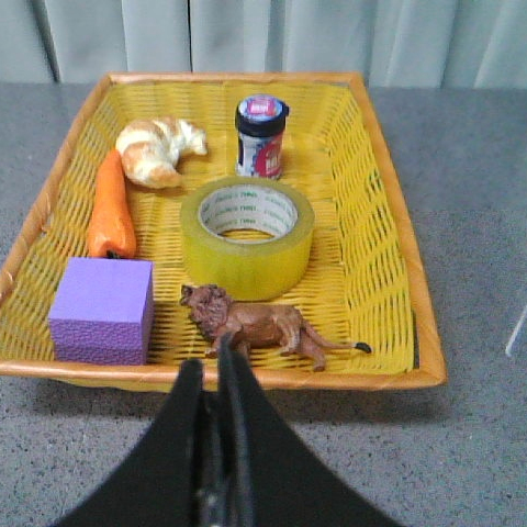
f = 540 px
Suppose the carrot stays put and the tape gets nudged away from it. Seen from the camera, does the tape slide right or left? right
Leave the leftmost of the two items and take the other. Which one gets taken, the purple sponge or the tape? the tape
Cropping away the half of the image without the carrot, which half would be kept, right or left? left
